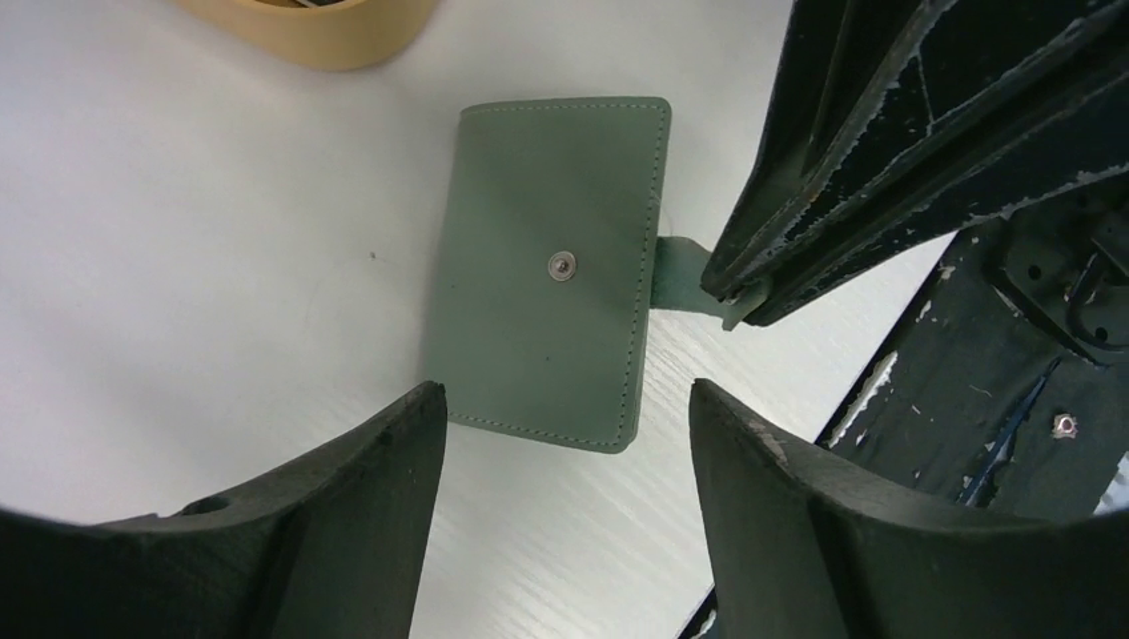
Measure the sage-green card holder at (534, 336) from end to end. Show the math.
Actual size ≈ 10.3 cm
Endpoints: (525, 436), (561, 100)
Size in pixels = sqrt((561 - 525)^2 + (436 - 100)^2) = 338 px
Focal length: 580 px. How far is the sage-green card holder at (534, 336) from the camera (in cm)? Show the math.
Distance from the camera = focal length * actual size / size in pixels = 580 * 10.3 / 338 = 17.7 cm
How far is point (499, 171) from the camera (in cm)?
18.5
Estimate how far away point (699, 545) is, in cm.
21.3
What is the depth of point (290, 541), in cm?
6.7
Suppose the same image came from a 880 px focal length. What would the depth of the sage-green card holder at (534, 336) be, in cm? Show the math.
Distance from the camera = focal length * actual size / size in pixels = 880 * 10.3 / 338 = 26.8 cm
